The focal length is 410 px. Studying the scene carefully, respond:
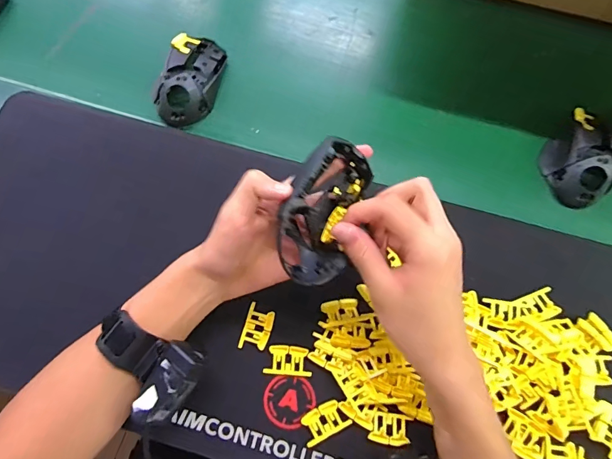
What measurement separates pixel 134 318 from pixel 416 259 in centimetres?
22.8

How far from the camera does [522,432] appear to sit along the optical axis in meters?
0.38

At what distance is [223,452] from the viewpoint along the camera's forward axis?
36.3 centimetres

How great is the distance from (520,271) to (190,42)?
53.0 cm

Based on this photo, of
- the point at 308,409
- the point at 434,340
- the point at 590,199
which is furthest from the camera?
the point at 590,199

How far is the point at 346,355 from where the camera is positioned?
378 millimetres

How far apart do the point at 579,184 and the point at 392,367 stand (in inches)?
10.96

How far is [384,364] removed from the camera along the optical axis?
0.38m

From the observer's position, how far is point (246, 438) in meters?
0.37

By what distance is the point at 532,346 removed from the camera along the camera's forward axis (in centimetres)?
38.8

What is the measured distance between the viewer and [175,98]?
45.5cm

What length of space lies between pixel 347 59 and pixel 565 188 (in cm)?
28.6

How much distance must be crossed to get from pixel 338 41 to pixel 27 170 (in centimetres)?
41.6

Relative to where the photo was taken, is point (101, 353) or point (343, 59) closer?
point (101, 353)

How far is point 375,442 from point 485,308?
0.531ft

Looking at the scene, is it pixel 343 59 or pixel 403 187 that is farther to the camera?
pixel 343 59

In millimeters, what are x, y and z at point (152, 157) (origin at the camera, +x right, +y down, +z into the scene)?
(-226, -105, 579)

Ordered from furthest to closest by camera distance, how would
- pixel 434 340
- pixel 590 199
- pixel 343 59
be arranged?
pixel 343 59 → pixel 590 199 → pixel 434 340

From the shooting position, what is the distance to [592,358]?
39.8 cm

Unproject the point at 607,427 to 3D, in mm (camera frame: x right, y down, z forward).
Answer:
(265, 175, 381)

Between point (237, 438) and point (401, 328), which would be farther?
point (237, 438)

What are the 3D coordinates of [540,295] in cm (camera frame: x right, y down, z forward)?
(22.9, 6.5, 41.8)

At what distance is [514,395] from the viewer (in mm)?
385
